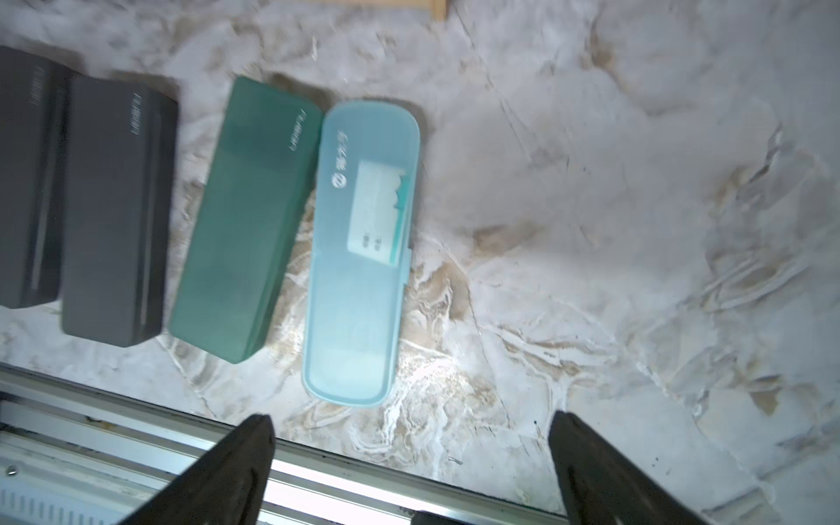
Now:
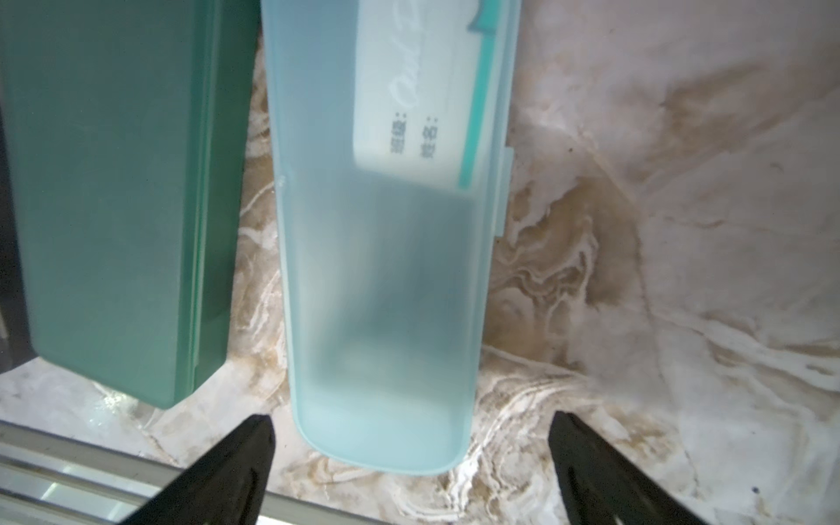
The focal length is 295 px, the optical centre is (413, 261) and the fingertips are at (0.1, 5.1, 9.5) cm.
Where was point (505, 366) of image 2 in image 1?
[413, 351]
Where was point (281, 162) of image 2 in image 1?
[315, 245]
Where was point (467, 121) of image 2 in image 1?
[393, 238]
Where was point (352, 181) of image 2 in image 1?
[346, 256]
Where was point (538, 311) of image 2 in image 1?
[428, 322]
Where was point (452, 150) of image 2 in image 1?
[386, 249]
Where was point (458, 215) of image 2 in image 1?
[388, 274]
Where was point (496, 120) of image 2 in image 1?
[403, 239]
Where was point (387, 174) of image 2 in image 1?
[361, 254]
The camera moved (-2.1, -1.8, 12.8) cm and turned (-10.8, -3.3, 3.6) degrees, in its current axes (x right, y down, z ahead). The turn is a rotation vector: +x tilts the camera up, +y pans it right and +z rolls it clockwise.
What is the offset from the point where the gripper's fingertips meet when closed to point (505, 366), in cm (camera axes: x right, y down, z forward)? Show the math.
In image 1: (413, 351)
Lens distortion: small
With the camera's turn undone = (413, 351) rotated by (10.8, 3.3, -3.6) degrees = (433, 292)
Parallax in y = 292 - 366 = -74 px
Pixels from centre = 292 - 261 = 31 px
Depth = (focal length * move down - pixels from centre * move ahead) / parallax = (295 * (-1.8) - 31 * 12.8) / (-74) = (-531 - 396.8) / (-74) = -927.8 / (-74) = 12.5 cm
Right of the camera ~ 3.9 cm
Down from the camera ~ 4.2 cm
From the fingertips = (right, down, depth) - fingertips = (3.9, 4.2, 12.5) - (0.1, 5.1, 9.5) = (3.8, -0.9, 3.0) cm
Between the fingers? no
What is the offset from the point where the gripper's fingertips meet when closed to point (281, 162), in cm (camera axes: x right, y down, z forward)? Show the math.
In image 1: (315, 245)
Lens distortion: small
With the camera's turn undone = (315, 245) rotated by (10.8, 3.3, -3.6) degrees = (329, 195)
Parallax in x = 329 - 281 = 48 px
Pixels from centre = 329 - 413 = -84 px
Depth = (focal length * move right - pixels from centre * move ahead) / parallax = (295 * (-2.1) - (-84) * 12.8) / 48 = (-619.5 - (-1075.2)) / 48 = 455.7 / 48 = 9.5 cm
Right of the camera ~ -4.3 cm
Down from the camera ~ -3.0 cm
From the fingertips = (right, down, depth) - fingertips = (-4.3, -3.0, 9.5) - (0.1, 5.1, 9.5) = (-4.4, -8.1, 0.0) cm
Between the fingers? no
